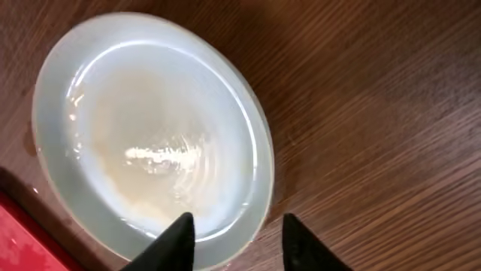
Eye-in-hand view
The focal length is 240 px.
**Robot, how far are your fingertips from the white plate at pixel <154, 143>?
A. 112 millimetres
B. 212 millimetres**
A

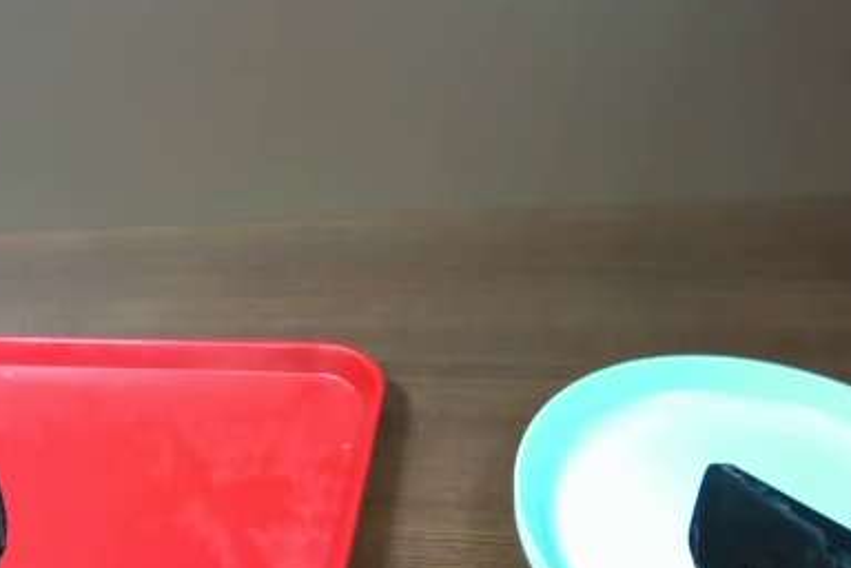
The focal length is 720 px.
**Robot, how far are your fingertips from the plate at pixel <661, 416>?
A. 292 millimetres
B. 168 millimetres**
A

